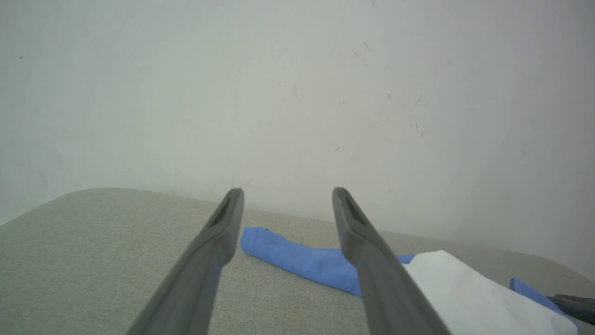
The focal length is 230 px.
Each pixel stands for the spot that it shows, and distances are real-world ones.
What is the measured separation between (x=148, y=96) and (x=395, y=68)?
0.55 meters

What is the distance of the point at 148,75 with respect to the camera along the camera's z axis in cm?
50.2

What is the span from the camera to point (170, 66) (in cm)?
49.4

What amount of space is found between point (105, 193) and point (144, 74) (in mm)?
269

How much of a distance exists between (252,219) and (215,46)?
0.36 meters

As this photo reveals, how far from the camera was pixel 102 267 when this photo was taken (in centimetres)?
25.6

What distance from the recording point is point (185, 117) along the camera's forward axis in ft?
1.75

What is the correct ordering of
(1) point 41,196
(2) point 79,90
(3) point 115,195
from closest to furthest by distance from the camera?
(3) point 115,195 → (2) point 79,90 → (1) point 41,196

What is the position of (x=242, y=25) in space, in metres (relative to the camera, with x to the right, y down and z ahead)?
(-0.107, -0.279, 0.461)

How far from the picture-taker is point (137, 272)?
0.26 m

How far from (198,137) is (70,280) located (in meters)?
0.36

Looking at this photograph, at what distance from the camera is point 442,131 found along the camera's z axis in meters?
0.52

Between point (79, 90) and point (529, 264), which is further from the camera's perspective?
point (79, 90)

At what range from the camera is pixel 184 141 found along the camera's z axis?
55.2 cm

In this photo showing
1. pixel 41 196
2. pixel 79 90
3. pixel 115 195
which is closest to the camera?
pixel 115 195

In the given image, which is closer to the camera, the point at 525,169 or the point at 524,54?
the point at 524,54

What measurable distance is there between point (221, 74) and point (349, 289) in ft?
1.54

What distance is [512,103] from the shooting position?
487 millimetres

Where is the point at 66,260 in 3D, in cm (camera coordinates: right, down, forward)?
(-27.1, 11.7, 25.8)

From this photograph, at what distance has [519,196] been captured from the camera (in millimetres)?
564

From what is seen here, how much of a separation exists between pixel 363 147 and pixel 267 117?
9.22 inches

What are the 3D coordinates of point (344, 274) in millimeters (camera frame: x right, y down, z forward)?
(61, 140, 283)
